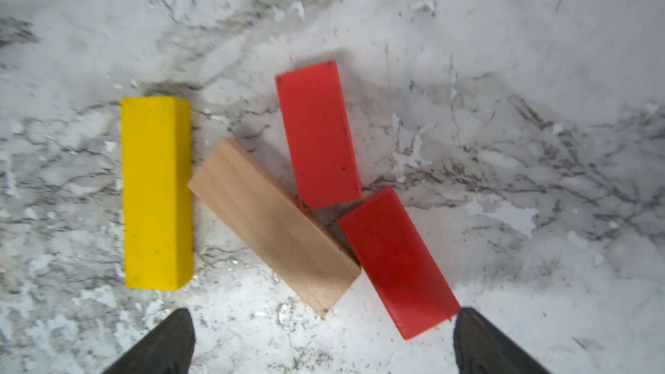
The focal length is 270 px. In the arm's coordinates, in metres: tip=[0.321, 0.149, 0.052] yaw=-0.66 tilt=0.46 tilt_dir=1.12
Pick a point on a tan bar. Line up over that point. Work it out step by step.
Tan bar: pixel (274, 226)
Going straight down, the gripper lands at: (324, 287)
Error right in the image: about -0.024 m
Error up in the image: about 0.027 m
Image right, in the arm's axes = (cos(yaw), sin(yaw)) = (cos(-0.66), sin(-0.66)) = (0.790, -0.613)
Image up, in the arm's axes = (-sin(yaw), cos(yaw)) = (0.613, 0.790)
Move = error right * image right + error up * image up = -0.024 * (0.790, -0.613) + 0.027 * (0.613, 0.790) = (-0.002, 0.036) m
New position = tip + move = (0.321, 0.149) + (-0.002, 0.036) = (0.319, 0.185) m
Distance to move = sqrt((-0.002)^2 + 0.036^2) = 0.036 m
Lined up before the move (within 0.02 m)? 0.036 >= 0.02, so no
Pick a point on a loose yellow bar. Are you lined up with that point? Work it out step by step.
Loose yellow bar: pixel (157, 192)
Going straight down, the gripper lands at: (324, 287)
Error right in the image: about -0.085 m
Error up in the image: about 0.041 m
Image right, in the arm's axes = (cos(yaw), sin(yaw)) = (cos(-0.66), sin(-0.66)) = (0.790, -0.613)
Image up, in the arm's axes = (-sin(yaw), cos(yaw)) = (0.613, 0.790)
Move = error right * image right + error up * image up = -0.085 * (0.790, -0.613) + 0.041 * (0.613, 0.790) = (-0.042, 0.084) m
New position = tip + move = (0.321, 0.149) + (-0.042, 0.084) = (0.279, 0.233) m
Distance to move = sqrt((-0.042)^2 + 0.084^2) = 0.094 m
Lined up (within 0.02 m)? 0.094 >= 0.02, so no
